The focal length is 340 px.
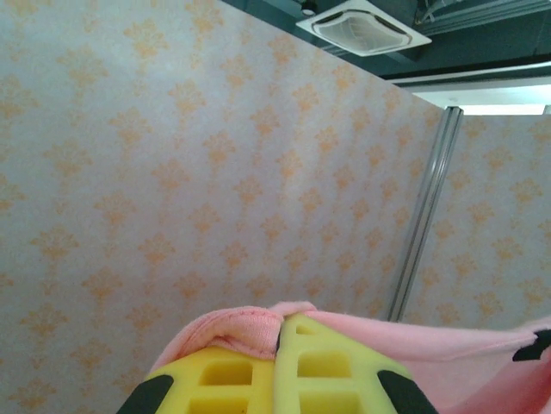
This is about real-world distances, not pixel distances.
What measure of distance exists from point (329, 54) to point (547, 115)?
462 millimetres

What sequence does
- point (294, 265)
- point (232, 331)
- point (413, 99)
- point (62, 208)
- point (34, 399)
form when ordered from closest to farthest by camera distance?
point (232, 331)
point (62, 208)
point (34, 399)
point (294, 265)
point (413, 99)

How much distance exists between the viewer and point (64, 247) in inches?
19.26

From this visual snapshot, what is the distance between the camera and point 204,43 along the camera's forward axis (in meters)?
0.516

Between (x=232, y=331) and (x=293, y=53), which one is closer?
(x=232, y=331)

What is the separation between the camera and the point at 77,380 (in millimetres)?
545

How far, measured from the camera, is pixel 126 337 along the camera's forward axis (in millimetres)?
569

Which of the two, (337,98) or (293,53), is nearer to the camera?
(293,53)

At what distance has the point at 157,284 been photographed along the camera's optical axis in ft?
1.883

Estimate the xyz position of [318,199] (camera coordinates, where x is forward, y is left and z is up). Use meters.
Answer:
(0.700, -0.096, 0.017)

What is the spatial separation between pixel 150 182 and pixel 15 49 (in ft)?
0.753

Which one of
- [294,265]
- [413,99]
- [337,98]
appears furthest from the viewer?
[413,99]

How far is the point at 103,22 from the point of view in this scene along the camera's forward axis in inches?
17.57

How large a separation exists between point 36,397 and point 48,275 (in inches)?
7.91

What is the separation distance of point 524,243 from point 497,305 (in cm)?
14.1

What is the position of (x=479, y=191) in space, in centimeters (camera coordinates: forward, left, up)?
(76.5, -47.5, 3.6)

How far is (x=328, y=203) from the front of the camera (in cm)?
71.7

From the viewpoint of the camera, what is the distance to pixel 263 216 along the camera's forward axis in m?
0.644

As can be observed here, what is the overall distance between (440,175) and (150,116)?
0.681 m

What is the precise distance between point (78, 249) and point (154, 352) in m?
0.234

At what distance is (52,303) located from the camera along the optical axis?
0.499 m

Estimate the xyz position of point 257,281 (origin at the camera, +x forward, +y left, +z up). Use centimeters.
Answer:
(67.6, 2.7, -14.7)

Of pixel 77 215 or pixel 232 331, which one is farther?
pixel 77 215
